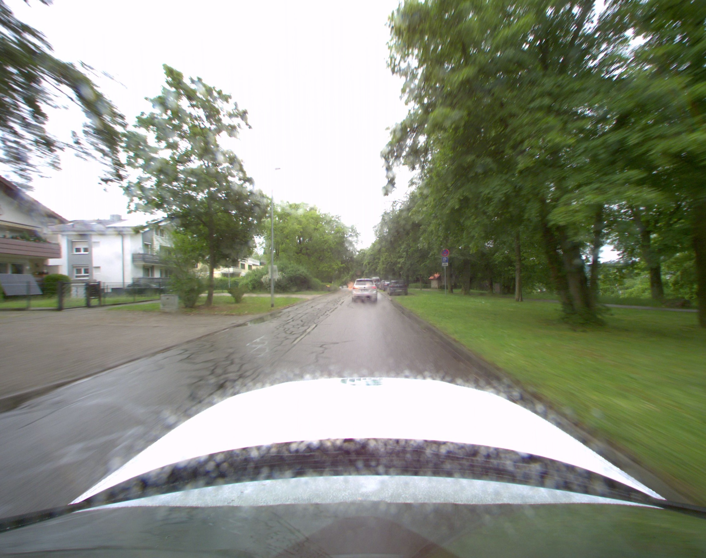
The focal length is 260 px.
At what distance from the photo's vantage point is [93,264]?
2936 cm

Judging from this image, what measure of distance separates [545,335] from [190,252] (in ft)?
60.3

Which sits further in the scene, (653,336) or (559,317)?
(559,317)

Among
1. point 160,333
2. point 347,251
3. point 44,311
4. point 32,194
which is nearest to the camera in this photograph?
point 32,194

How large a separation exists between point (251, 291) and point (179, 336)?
25061 millimetres

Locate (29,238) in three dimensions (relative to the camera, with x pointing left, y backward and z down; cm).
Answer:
(2653, -2135, -308)

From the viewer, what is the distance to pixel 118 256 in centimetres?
2960

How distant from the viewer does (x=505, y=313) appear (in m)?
11.3

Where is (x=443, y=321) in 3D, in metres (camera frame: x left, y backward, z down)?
(-2.65, -8.17, 1.36)

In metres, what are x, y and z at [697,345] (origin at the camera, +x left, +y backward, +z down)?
(-7.36, -5.73, 1.47)

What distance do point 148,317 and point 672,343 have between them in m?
17.2

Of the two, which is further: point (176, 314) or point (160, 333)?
point (176, 314)

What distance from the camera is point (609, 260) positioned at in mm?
21781

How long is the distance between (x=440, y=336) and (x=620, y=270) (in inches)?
959

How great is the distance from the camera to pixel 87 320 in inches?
402

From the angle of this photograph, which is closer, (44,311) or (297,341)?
(297,341)

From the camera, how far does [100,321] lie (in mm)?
10309

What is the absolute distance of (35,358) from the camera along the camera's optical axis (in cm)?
570

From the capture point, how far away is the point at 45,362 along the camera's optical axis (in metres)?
5.40

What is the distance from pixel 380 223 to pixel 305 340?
2236cm

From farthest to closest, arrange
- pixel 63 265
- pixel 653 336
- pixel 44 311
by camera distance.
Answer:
1. pixel 63 265
2. pixel 44 311
3. pixel 653 336

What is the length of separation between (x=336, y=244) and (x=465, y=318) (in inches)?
1487

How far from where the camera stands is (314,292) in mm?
33906
